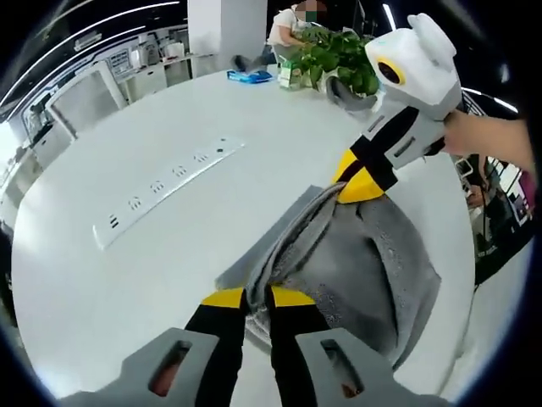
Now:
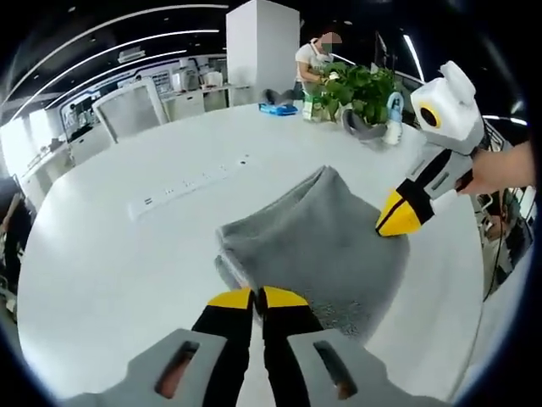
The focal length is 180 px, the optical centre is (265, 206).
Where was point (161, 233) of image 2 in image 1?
[142, 268]
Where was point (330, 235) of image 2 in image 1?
[351, 257]
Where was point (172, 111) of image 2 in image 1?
[133, 90]
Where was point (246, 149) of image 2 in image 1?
[222, 131]
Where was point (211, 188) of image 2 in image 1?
[188, 193]
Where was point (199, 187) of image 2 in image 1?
[173, 193]
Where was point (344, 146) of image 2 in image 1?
[331, 118]
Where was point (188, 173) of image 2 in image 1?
[156, 172]
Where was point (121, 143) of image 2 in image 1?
[80, 141]
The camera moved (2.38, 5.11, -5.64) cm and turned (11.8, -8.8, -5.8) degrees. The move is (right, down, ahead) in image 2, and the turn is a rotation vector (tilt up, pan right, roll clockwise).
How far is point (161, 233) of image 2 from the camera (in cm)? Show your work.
Same point in image 1: (142, 268)
Lens distortion: too large to triangulate
Depth: about 21.7 cm
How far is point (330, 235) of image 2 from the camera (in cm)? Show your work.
Same point in image 1: (351, 257)
Lens distortion: too large to triangulate
Depth: about 17.1 cm
